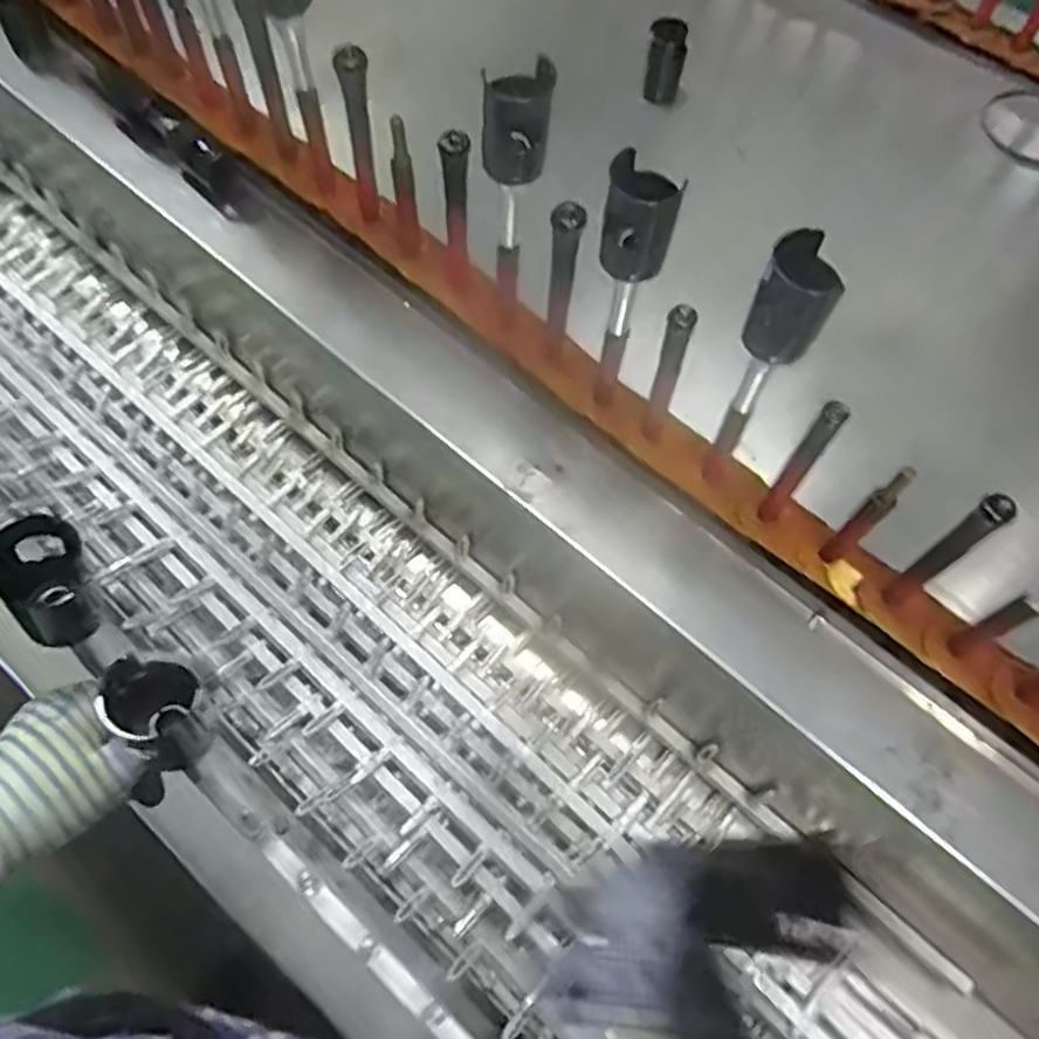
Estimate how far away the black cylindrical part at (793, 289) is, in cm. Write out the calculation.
Endpoints: (822, 231), (766, 364)
Actual span ≈ 7.9 cm
Span in pixels = sqrt((822 - 766)^2 + (364 - 231)^2) = 144 px
Focal length ≈ 820 px
Distance from the camera = focal length * actual span / span in pixels = 820 * 7.9 / 144 = 45.0 cm
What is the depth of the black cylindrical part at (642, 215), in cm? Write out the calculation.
Endpoints: (649, 170), (619, 281)
Actual span ≈ 6.7 cm
Span in pixels = sqrt((649 - 619)^2 + (281 - 170)^2) = 115 px
Distance from the camera = focal length * actual span / span in pixels = 820 * 6.7 / 115 = 47.8 cm
